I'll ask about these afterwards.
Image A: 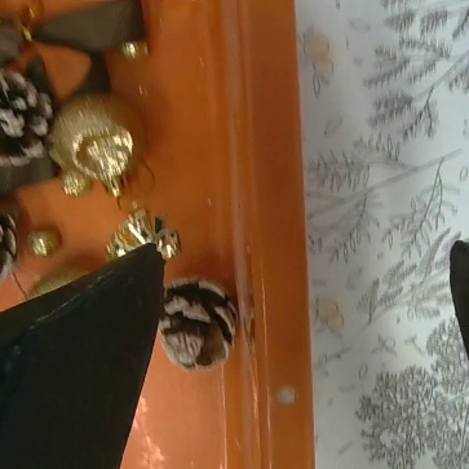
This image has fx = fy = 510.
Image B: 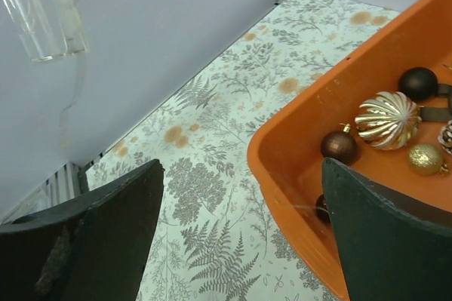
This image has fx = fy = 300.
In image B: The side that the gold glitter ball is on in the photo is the right.
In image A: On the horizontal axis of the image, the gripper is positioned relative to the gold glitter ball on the right.
